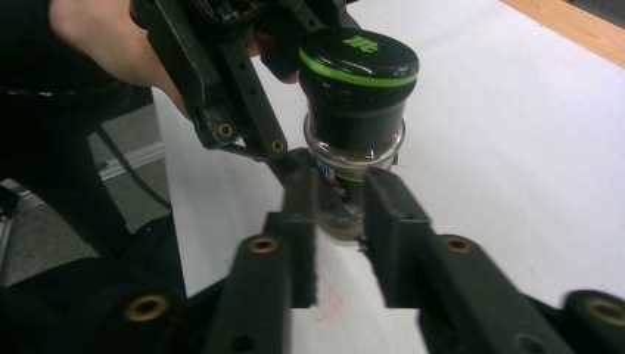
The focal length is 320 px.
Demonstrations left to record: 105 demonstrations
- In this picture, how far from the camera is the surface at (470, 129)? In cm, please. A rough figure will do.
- 33 cm
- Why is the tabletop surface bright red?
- The tabletop surface isn't red; it's white.
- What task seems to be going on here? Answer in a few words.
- Handling a jar with grippers
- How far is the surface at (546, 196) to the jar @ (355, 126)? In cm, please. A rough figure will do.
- 25 cm
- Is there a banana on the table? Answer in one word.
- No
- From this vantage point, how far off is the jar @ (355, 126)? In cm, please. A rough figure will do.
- 11 cm
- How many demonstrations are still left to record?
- There are 105 demonstrations left to record.
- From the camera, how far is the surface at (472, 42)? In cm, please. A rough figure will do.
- 41 cm
